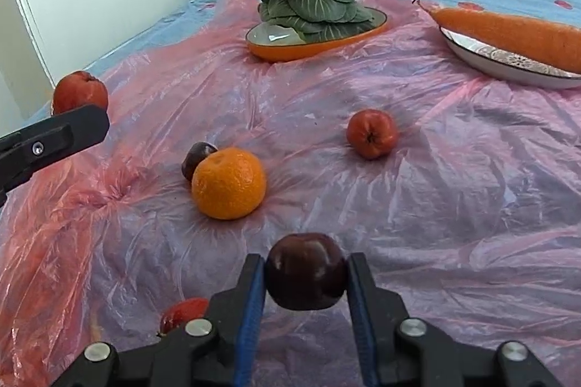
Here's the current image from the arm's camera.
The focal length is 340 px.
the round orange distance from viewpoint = 7 inches.
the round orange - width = 2 inches.
